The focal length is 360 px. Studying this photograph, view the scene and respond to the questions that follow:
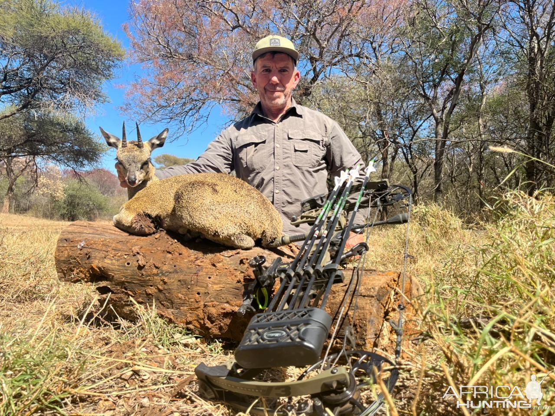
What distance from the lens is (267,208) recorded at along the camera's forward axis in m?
3.70

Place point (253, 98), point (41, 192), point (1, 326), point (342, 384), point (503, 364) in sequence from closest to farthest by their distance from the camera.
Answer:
point (503, 364) → point (342, 384) → point (1, 326) → point (253, 98) → point (41, 192)

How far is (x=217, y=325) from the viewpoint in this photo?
3.20m

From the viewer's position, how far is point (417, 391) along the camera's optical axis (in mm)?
1189

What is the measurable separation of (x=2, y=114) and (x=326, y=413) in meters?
19.7

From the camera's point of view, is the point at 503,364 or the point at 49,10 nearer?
the point at 503,364

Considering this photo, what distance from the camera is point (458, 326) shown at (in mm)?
1621

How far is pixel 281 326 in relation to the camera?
164cm

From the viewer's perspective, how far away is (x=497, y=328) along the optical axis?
2019 millimetres

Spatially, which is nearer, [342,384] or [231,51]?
[342,384]

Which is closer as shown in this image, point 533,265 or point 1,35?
point 533,265

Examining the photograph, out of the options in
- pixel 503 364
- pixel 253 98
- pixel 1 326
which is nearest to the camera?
pixel 503 364

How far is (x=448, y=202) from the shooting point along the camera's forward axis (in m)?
9.83

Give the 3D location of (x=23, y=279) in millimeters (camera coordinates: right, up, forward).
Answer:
(-3205, -902, 4553)

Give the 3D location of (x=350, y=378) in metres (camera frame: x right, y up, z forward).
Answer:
(0.34, -0.80, 1.69)

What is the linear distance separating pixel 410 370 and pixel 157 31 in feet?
53.7

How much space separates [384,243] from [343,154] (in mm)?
2461

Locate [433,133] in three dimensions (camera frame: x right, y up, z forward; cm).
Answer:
(665, 317, 1531)

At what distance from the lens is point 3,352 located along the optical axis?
2.01m

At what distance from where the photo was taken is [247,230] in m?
3.48

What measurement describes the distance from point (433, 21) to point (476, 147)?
171 inches

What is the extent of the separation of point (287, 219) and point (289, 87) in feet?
6.00

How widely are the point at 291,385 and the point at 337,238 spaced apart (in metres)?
1.17
